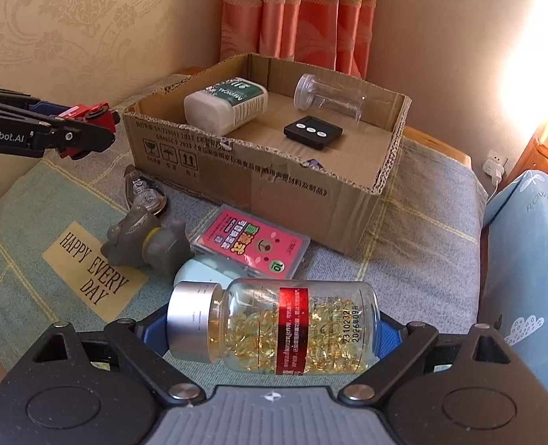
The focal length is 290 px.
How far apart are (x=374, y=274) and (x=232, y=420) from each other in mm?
221

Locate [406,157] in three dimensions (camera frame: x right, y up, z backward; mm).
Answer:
(183, 91, -373)

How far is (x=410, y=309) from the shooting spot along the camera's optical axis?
0.23 meters

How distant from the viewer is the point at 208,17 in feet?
1.71

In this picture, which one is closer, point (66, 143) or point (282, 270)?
point (66, 143)

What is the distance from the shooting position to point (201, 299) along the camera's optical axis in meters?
0.11

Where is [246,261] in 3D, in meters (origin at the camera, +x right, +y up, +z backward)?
(-0.022, -0.031, -0.234)

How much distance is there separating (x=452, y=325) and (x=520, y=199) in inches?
31.01

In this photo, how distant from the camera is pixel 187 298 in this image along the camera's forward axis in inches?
4.23

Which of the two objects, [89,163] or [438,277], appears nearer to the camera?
[438,277]

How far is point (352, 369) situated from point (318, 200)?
139 millimetres

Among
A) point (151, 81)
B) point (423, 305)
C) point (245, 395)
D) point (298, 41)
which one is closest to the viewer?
point (245, 395)

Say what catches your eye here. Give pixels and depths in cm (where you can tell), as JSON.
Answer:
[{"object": "box", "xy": [322, 203], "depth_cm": 22.3}, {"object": "correction tape", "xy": [143, 191], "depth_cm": 27.6}, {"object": "clear capsule bottle", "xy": [282, 326]}, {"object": "pale blue case", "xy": [198, 270], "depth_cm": 21.1}, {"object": "white pill bottle", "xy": [226, 103], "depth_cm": 30.1}, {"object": "pink card case", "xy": [255, 242], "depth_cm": 24.7}]

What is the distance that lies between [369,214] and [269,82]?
317mm

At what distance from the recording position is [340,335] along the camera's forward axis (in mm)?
103

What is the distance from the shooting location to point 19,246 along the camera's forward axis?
0.23 metres

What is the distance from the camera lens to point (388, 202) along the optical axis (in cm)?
30.9

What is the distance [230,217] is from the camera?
264 millimetres
